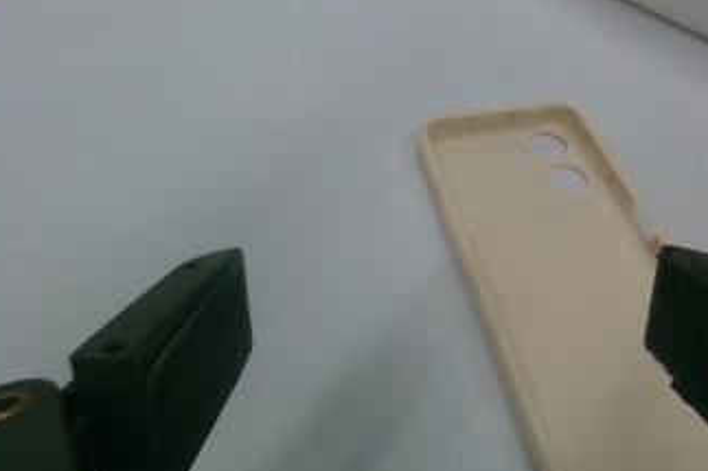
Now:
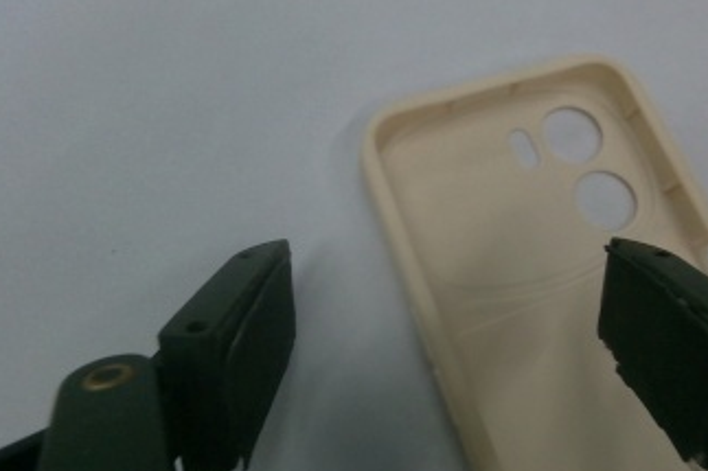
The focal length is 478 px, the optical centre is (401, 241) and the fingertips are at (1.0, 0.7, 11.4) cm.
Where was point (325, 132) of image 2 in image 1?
[399, 130]
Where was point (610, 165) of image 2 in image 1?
[571, 163]
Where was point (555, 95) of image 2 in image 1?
[537, 125]
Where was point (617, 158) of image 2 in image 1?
[576, 160]
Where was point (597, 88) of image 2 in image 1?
[564, 123]
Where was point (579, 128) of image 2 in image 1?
[552, 144]
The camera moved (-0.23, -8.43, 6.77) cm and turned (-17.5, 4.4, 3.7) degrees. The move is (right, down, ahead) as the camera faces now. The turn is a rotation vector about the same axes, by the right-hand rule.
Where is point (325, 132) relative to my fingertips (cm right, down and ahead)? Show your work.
Match in image 1: (399, 130)
Lens distortion: small
Without the rotation = (399, 130) rotated by (17.5, -4.4, -3.7) degrees = (346, -41)
Disparity in y = -41 − 132 = -173 px
Pixels from centre = -41 − 241 = -282 px
Depth = (focal length × move down − pixels from centre × move ahead) / disparity = (478 × (-8.43) − (-282) × 6.77) / (-173) = (-4029.54 − (-1909.14)) / (-173) = -2120.4 / (-173) = 12.3 cm
Right of the camera = (x − centre x) × depth / focal length = (325 − 401) × 12.3 / 478 = -2.0 cm
Down from the camera = (y − centre y) × depth / focal length = (132 − 241) × 12.3 / 478 = -2.8 cm
From the fingertips = (right, down, depth) − fingertips = (-2.0, -2.8, 12.3) − (1.0, 0.7, 11.4) = (-3.0, -3.5, 0.9) cm
Is that point where the fingertips would close? no
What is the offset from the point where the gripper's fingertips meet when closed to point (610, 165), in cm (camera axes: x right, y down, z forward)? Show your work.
Match in image 1: (571, 163)
Lens distortion: small
Without the rotation = (571, 163) rotated by (17.5, -4.4, -3.7) degrees = (535, -7)
Disparity in y = -7 − 165 = -172 px
Pixels from centre = -7 − 241 = -248 px
Depth = (focal length × move down − pixels from centre × move ahead) / disparity = (478 × (-8.43) − (-248) × 6.77) / (-172) = (-4029.54 − (-1678.96)) / (-172) = -2350.58 / (-172) = 13.7 cm
Right of the camera = (x − centre x) × depth / focal length = (610 − 401) × 13.7 / 478 = 6.0 cm
Down from the camera = (y − centre y) × depth / focal length = (165 − 241) × 13.7 / 478 = -2.2 cm
From the fingertips = (right, down, depth) − fingertips = (6.0, -2.2, 13.7) − (1.0, 0.7, 11.4) = (5.0, -2.9, 2.3) cm
Is that point where the fingertips would close? no
